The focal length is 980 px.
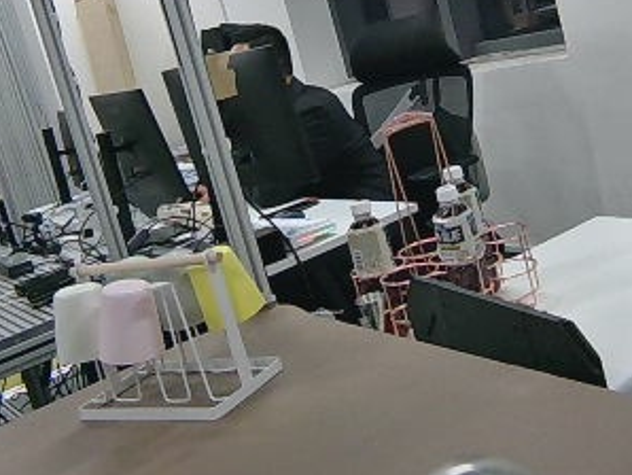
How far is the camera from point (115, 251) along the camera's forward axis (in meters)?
2.036

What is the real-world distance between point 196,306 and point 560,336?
0.445 metres

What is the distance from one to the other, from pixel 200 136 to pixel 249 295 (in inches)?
12.60

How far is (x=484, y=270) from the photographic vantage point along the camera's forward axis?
145.1cm

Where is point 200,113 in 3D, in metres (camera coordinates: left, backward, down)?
(0.165, -1.409, -0.178)

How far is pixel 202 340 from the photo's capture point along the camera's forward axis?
138.4cm

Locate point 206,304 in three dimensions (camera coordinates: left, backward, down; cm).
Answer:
(12.8, -119.4, 7.8)

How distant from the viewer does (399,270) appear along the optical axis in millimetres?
1448

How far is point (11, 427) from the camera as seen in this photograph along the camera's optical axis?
51.80 inches

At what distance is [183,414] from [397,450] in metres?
0.330

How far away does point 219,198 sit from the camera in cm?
145.5

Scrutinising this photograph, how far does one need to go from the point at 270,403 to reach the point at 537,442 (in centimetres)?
36.2

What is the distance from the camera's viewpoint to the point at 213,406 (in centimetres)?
116.7

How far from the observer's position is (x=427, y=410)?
3.244 feet

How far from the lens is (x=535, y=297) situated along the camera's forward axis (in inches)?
58.64

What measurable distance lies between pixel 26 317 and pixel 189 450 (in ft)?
3.516

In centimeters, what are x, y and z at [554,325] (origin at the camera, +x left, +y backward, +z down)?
(-24.5, -100.3, 9.0)
